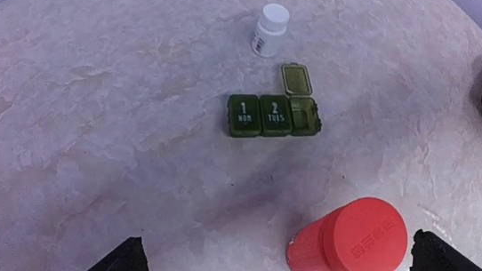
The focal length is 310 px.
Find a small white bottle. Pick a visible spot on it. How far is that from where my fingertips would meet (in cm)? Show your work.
Where the fingertips would meet: at (279, 256), depth ≈ 9.4 cm
Small white bottle: at (269, 31), depth ≈ 32.8 cm
Forward = object depth − fingertip depth = 32.8 − 9.4 = 23.4 cm
Right of the fingertips ≈ -0.8 cm
Down from the fingertips ≈ -12.4 cm
Straight-line distance = √(forward² + right² + down²) = √(23.4² + (-0.8)² + (-12.4)²) = 26.5 cm
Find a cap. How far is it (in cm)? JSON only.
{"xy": [365, 240], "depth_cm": 16.5}
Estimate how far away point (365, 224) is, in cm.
17.1
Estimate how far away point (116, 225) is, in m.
0.229
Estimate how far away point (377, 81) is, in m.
0.384
